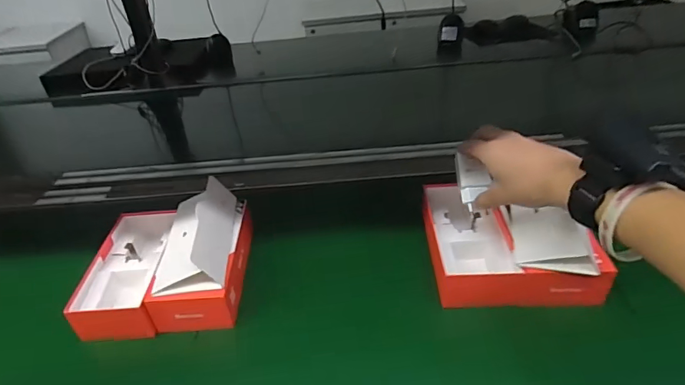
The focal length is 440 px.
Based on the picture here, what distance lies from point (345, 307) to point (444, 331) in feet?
0.42

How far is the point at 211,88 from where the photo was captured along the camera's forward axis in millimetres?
1275

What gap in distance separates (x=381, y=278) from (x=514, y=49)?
36.87 inches

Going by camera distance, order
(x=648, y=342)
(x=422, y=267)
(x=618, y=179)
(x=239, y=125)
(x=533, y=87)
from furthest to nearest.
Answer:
(x=239, y=125) → (x=533, y=87) → (x=422, y=267) → (x=648, y=342) → (x=618, y=179)

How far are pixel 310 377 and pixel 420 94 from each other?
2.897 ft

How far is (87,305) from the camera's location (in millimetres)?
502

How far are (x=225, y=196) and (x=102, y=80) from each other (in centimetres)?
81.8

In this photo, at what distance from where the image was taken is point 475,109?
117.6 cm

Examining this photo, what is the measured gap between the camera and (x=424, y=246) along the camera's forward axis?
613 millimetres

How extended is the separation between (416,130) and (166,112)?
0.69 metres

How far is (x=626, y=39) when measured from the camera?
42.53 inches

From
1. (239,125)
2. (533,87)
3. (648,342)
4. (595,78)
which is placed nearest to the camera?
(648,342)

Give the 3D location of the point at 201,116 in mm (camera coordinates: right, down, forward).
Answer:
(-409, -221, 1262)

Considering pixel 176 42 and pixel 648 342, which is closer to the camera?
pixel 648 342

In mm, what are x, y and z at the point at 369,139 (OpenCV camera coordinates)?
(75, -148, 1246)

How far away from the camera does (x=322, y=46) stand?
1.18 m

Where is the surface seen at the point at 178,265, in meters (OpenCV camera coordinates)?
(-0.191, 0.086, 0.505)

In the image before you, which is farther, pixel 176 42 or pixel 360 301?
pixel 176 42

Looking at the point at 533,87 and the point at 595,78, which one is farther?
the point at 595,78

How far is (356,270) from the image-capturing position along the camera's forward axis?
613 millimetres

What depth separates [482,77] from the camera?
1153 millimetres

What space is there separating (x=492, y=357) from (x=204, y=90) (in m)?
1.04

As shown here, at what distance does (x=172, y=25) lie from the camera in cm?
110.2
